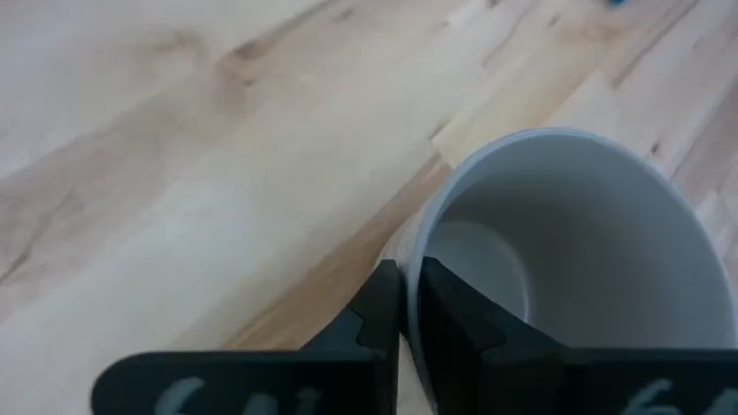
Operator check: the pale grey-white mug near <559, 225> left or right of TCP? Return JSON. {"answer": "right"}
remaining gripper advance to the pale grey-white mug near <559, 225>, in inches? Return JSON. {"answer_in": 1.6}
